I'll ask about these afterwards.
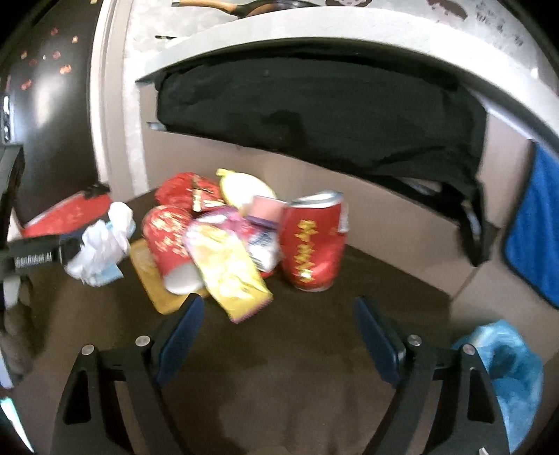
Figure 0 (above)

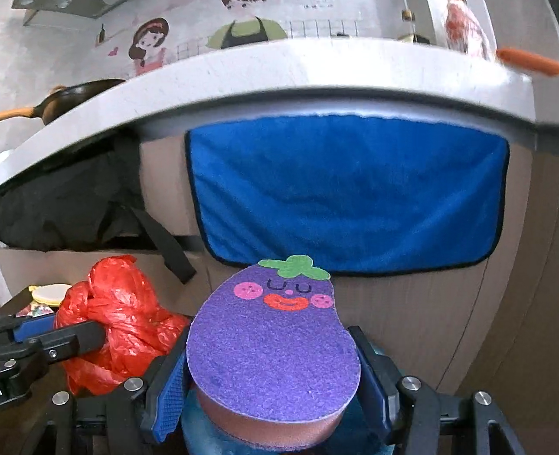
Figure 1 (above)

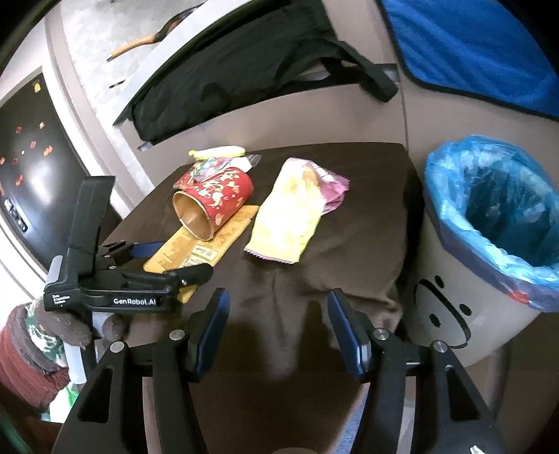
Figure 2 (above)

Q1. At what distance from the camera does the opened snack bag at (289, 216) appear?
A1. approx. 18.5 cm

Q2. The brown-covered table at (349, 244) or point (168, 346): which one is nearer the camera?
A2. point (168, 346)

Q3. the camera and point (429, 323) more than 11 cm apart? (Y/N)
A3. Y

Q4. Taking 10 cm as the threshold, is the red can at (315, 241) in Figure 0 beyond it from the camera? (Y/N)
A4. Y

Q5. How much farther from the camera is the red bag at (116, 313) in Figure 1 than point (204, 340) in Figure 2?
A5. 5.9 cm

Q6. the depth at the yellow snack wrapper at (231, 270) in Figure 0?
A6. approx. 20.0 cm

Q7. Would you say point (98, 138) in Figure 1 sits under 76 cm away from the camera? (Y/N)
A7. Y

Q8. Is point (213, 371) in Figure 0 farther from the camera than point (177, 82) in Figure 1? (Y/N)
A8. N

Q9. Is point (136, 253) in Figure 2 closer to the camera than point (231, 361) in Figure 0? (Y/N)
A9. N

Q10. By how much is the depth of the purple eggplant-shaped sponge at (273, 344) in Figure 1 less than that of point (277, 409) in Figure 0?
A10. 4.0 cm

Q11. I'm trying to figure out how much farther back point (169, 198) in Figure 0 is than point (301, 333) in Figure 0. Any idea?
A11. approx. 9.1 cm

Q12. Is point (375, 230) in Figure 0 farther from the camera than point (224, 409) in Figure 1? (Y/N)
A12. Y

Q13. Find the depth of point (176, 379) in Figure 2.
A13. approx. 4.9 cm

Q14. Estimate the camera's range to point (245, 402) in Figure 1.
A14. approx. 6.9 cm

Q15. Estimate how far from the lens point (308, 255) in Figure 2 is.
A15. approx. 18.6 cm

